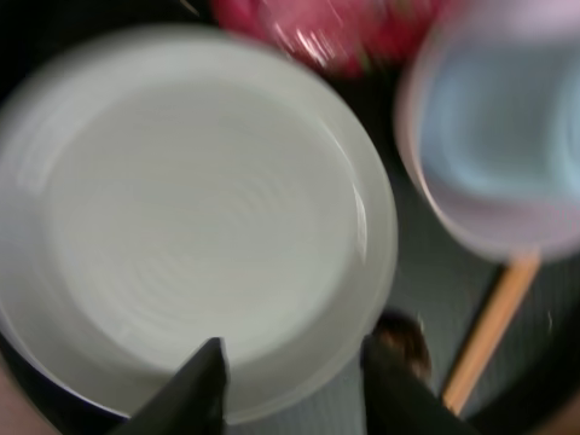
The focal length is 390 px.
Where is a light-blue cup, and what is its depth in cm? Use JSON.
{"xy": [552, 122], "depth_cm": 12.9}
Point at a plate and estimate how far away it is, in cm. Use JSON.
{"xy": [181, 210], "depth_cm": 18.8}
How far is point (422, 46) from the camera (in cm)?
18.2
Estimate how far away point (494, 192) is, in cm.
17.9
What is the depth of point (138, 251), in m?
0.190
